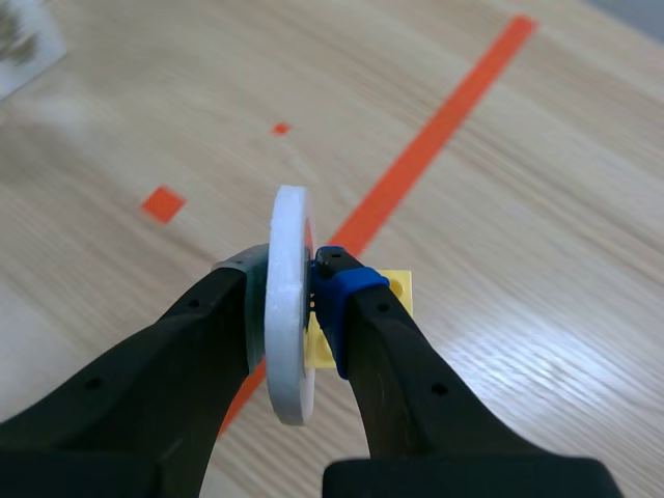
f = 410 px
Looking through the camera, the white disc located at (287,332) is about 4 inches away.
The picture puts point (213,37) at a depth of 12 inches.
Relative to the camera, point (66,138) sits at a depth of 10 inches.
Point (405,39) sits 13 inches from the camera.
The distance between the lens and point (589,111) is 12 inches.
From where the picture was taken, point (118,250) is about 9 inches away.
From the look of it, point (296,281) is 4 inches from the camera.
